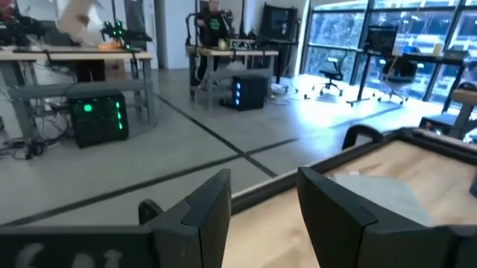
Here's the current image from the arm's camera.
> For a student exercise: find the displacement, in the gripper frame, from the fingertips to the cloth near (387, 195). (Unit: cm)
right by 25.1; down by 18.9; forward by 27.0
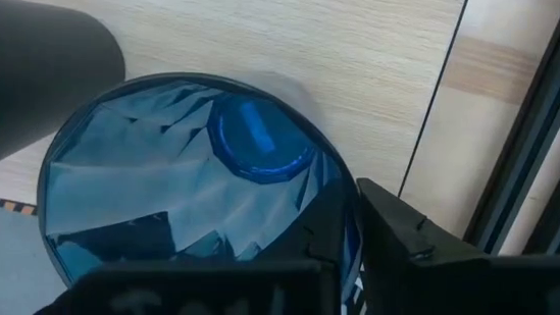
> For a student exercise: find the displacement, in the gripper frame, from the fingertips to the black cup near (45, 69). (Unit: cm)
left by 11.8; up by 3.4; forward by 3.4
